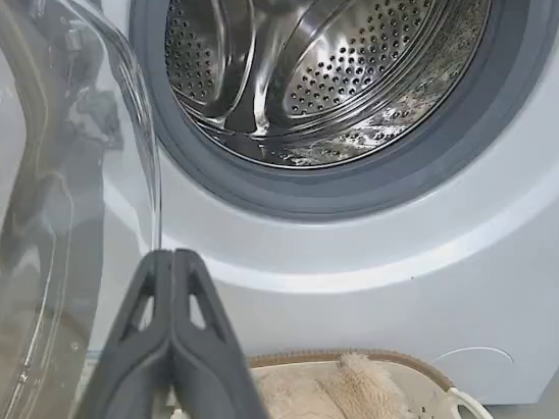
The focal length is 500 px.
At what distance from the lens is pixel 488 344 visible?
0.616 metres

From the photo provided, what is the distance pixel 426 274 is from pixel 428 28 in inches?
15.07

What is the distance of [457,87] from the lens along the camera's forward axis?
49.8 centimetres

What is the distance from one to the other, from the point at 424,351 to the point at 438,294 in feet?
0.292

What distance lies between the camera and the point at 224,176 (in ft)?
1.581

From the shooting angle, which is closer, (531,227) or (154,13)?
(154,13)

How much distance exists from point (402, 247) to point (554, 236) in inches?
5.52

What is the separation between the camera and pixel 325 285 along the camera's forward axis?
21.49 inches

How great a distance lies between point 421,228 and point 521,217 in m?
0.089

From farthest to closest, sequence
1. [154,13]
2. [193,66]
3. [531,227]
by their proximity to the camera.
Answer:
[193,66], [531,227], [154,13]

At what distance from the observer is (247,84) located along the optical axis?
2.700 feet

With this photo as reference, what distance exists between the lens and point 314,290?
544 millimetres

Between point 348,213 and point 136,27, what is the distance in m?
0.266

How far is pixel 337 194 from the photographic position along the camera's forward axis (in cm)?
51.0

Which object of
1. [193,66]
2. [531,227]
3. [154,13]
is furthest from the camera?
[193,66]

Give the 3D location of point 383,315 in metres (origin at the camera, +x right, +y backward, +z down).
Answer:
(0.110, -0.572, 0.117)

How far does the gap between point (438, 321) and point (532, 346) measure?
0.128 meters

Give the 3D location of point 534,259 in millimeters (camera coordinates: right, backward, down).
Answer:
(250, -549, 51)

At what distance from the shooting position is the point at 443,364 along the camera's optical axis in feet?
2.058

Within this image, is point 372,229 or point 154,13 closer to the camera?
point 154,13

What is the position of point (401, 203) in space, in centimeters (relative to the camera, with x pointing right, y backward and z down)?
(11.5, -51.9, -0.5)

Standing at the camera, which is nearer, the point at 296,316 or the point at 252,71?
the point at 296,316

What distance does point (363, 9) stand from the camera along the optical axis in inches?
30.04
